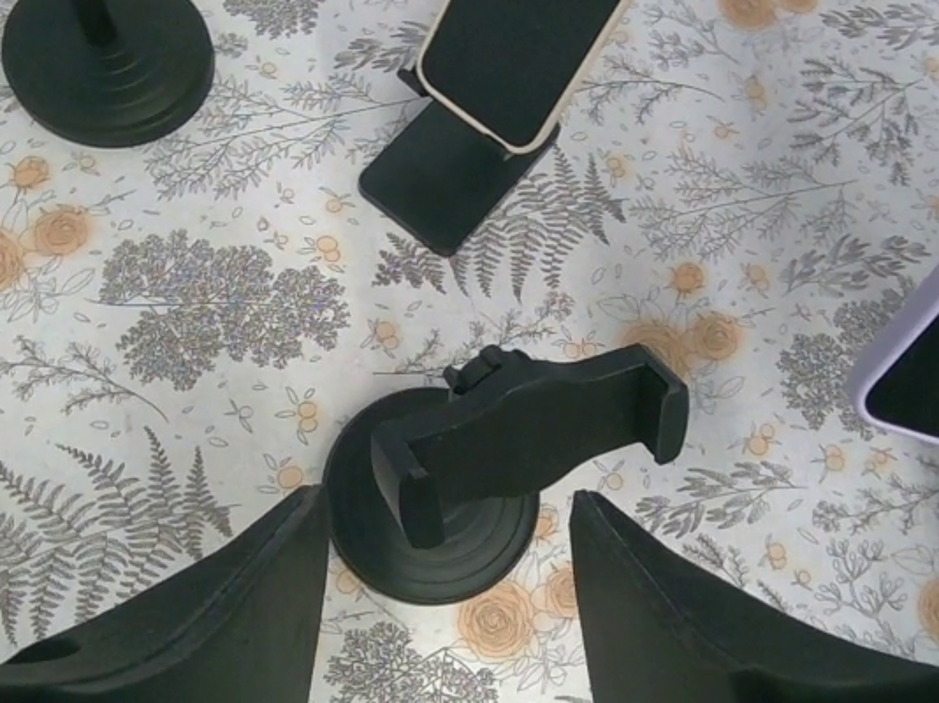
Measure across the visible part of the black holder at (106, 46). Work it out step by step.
True size ≈ 11.0 cm
Edge pixels: (4, 65), (213, 65)
Size in the image = 213 − 4 = 209 px
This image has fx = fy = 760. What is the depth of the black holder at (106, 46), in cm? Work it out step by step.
Depth = focal length × true size / size in the image = 760 × 11.0 / 209 = 40.0 cm
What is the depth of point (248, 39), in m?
0.447
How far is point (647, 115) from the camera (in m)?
0.474
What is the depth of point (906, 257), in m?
0.476
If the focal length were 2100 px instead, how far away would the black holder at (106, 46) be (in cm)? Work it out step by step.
Depth = focal length × true size / size in the image = 2100 × 11.0 / 209 = 110.5 cm
